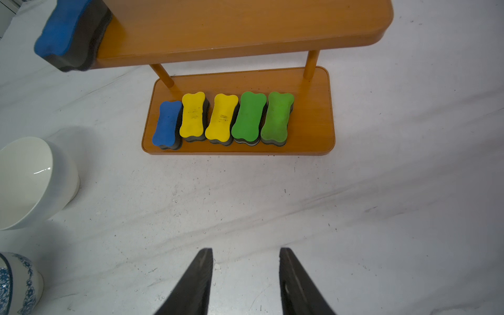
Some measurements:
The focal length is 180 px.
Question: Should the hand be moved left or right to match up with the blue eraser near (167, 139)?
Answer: left

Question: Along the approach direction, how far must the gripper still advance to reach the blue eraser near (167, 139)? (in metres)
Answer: The blue eraser near (167, 139): 0.183 metres.

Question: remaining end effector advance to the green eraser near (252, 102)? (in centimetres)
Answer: It's 20.2 centimetres.

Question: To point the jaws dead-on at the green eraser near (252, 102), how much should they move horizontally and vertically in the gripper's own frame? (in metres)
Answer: Move 0.009 metres right and 0.040 metres up.

